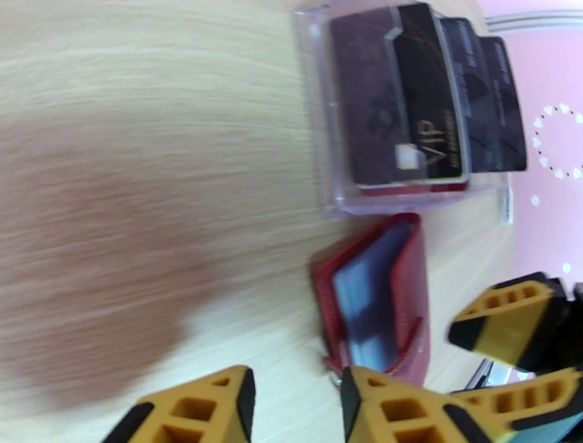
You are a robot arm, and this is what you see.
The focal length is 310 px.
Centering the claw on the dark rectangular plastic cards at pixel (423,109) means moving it 0.053 m to the right and 0.076 m up.
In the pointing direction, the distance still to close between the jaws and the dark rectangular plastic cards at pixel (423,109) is 0.069 m.
